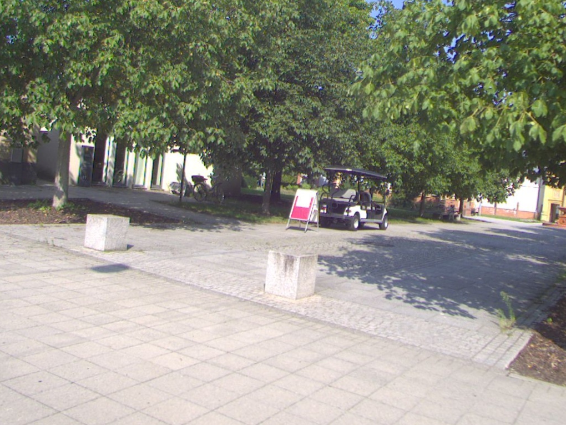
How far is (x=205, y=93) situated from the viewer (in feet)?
33.6

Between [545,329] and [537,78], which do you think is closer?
[537,78]

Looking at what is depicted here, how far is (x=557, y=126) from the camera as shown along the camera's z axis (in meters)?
5.43

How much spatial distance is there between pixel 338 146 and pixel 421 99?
11.4m

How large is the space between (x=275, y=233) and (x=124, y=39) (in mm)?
6018

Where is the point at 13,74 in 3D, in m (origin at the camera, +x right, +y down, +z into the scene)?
(-5.03, -2.49, 10.39)

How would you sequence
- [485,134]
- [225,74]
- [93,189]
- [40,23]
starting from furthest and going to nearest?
[93,189] → [225,74] → [40,23] → [485,134]

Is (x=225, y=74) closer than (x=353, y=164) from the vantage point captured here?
Yes

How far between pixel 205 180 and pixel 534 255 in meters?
15.6

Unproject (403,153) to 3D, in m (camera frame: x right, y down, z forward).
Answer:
(5.26, -2.45, 23.50)

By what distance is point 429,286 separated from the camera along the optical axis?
28.0 feet

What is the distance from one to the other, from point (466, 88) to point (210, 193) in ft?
54.8

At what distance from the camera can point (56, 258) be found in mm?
7749

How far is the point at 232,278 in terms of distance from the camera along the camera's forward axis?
7.55 m

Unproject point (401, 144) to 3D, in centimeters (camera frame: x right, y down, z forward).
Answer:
(507, -280, 2313)

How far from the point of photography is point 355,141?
1961 centimetres

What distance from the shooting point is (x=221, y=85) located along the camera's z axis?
10.9m

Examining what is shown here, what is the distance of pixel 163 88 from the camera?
38.4 feet

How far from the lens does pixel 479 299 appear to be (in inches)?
309

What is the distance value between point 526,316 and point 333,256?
14.1 feet

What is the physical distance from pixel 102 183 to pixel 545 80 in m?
20.3

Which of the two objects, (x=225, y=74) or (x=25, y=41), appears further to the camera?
(x=225, y=74)

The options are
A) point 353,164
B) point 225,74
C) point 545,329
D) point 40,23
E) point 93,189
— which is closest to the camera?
point 545,329
